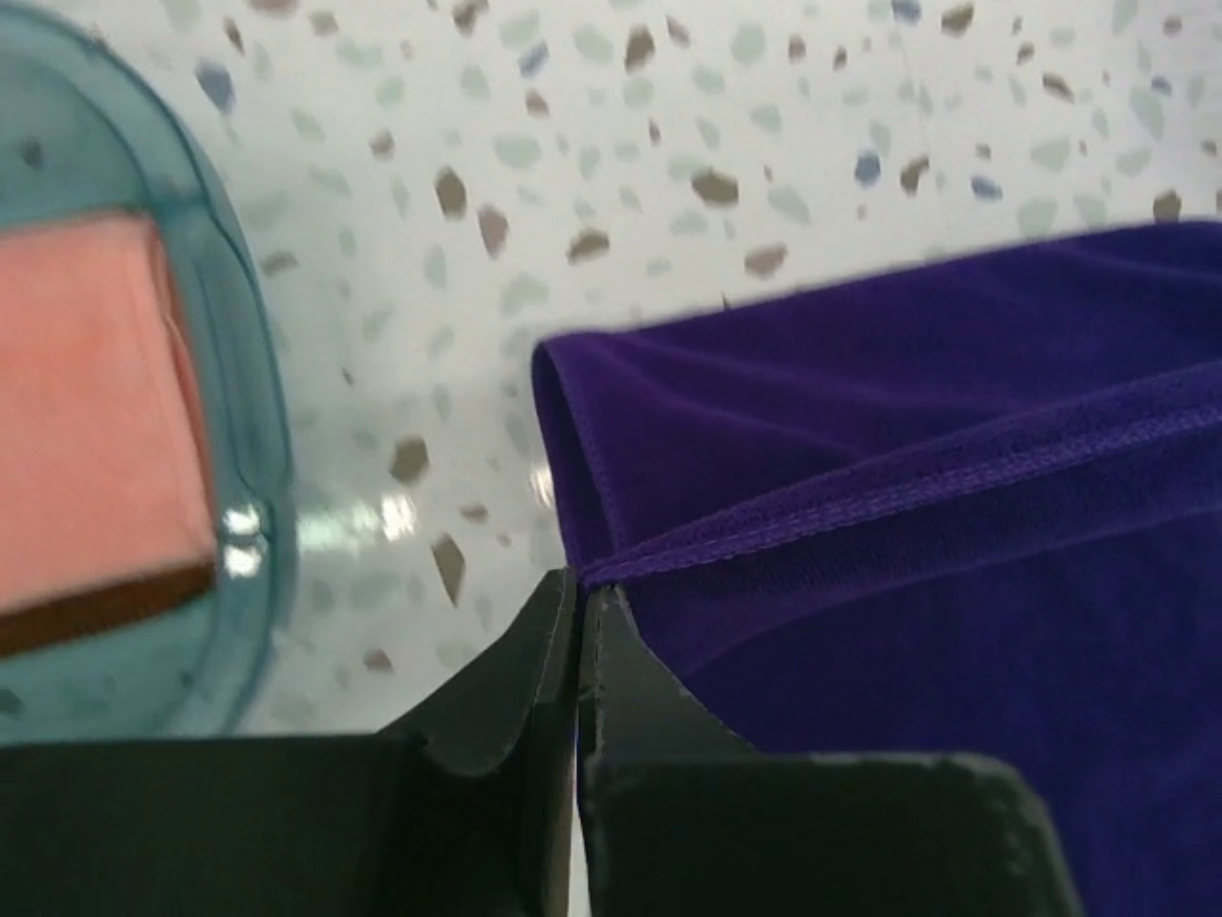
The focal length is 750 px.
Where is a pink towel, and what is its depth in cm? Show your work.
Pixel: (104, 472)
Edge pixels: (69, 222), (108, 587)
Apparent size = √((108 - 69)² + (587 - 222)²) = 367 px
Actual size ≈ 12.6 cm
Depth = focal length · actual size / apparent size = 750 · 12.6 / 367 = 25.7 cm
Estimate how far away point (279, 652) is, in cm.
28.5
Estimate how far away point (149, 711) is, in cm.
26.5
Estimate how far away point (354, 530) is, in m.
0.29
